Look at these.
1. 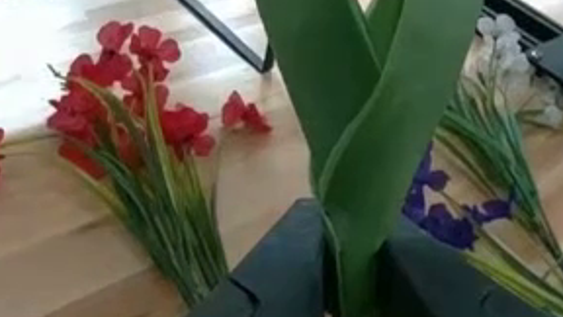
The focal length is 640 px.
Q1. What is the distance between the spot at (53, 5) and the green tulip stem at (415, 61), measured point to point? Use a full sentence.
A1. A string stretched from the spot at (53, 5) to the green tulip stem at (415, 61) would measure 483 mm.

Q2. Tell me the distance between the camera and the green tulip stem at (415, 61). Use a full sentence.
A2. Looking through the camera, the green tulip stem at (415, 61) is about 97 mm away.

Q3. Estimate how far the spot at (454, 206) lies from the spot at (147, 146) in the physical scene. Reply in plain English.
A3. Straight-line distance, the spot at (147, 146) to the spot at (454, 206): 207 mm.

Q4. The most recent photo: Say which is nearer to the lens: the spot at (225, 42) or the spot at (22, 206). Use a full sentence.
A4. In the comparison between the spot at (225, 42) and the spot at (22, 206), the closer to the camera is the spot at (22, 206).

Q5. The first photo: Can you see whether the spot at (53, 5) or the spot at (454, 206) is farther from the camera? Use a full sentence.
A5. Between the spot at (454, 206) and the spot at (53, 5), the one that lies farther from the camera is the spot at (53, 5).

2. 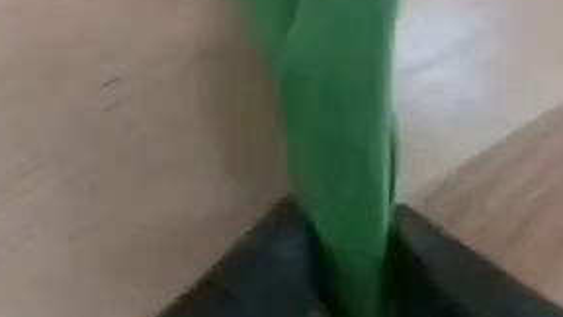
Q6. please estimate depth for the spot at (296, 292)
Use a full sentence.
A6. From the viewpoint of this photo, the spot at (296, 292) is 78 mm away.

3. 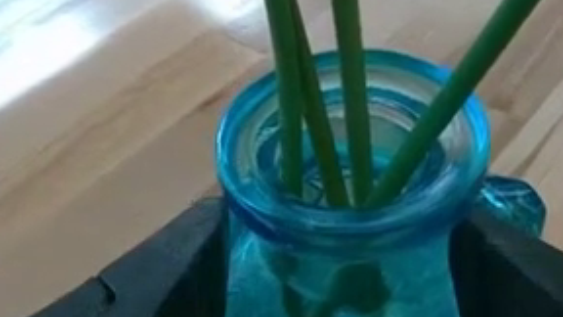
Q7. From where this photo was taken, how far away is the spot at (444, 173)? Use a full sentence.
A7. The spot at (444, 173) sits 109 mm from the camera.

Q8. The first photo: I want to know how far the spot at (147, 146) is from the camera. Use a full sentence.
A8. The z-distance from the camera to the spot at (147, 146) is 381 mm.

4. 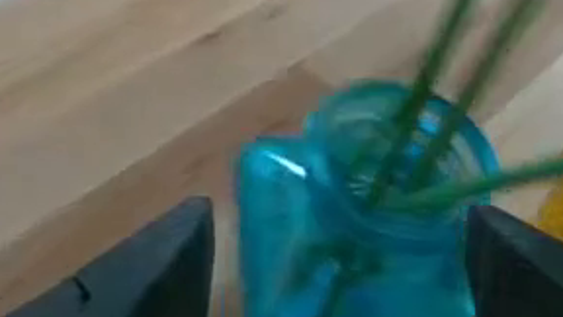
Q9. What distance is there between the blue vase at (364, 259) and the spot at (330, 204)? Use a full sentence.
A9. Measured point to point, the blue vase at (364, 259) and the spot at (330, 204) are 17 mm apart.

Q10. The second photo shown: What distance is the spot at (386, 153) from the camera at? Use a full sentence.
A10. As far as I can tell, the spot at (386, 153) is 87 mm from the camera.

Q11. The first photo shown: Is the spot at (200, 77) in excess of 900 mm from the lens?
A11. No.

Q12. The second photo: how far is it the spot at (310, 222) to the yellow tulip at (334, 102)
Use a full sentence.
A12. The direct distance between the spot at (310, 222) and the yellow tulip at (334, 102) works out to 19 mm.

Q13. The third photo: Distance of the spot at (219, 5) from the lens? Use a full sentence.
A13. The estimated depth of the spot at (219, 5) from the camera is 374 mm.

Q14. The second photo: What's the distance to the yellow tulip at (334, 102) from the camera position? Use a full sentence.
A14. The camera depth at the yellow tulip at (334, 102) is 85 mm.

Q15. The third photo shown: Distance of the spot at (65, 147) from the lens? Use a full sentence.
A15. Seen from the camera, the spot at (65, 147) lies at a depth of 302 mm.

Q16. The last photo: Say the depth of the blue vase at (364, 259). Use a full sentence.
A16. Measured from the camera, the blue vase at (364, 259) is 154 mm away.

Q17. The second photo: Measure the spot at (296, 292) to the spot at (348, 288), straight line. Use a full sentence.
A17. The straight-line distance between the spot at (296, 292) and the spot at (348, 288) is 14 mm.

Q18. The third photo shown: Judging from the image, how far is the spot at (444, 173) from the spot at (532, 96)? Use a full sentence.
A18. The segment joining the spot at (444, 173) and the spot at (532, 96) has a length of 203 mm.

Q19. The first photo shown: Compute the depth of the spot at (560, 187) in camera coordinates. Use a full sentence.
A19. Seen from the camera, the spot at (560, 187) lies at a depth of 469 mm.

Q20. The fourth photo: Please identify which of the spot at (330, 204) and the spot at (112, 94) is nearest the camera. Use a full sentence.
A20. Depth-wise, of the spot at (330, 204) and the spot at (112, 94), the nearer is the spot at (330, 204).

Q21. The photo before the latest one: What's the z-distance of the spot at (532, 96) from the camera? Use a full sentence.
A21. The distance from the camera to the spot at (532, 96) comes out to 289 mm.

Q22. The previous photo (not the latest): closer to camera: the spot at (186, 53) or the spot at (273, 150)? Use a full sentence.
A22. When the spot at (186, 53) and the spot at (273, 150) are compared by distance to the camera, the closer is the spot at (273, 150).

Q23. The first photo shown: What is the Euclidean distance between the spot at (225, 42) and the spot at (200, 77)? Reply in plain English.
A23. Straight-line distance, the spot at (225, 42) to the spot at (200, 77): 57 mm.

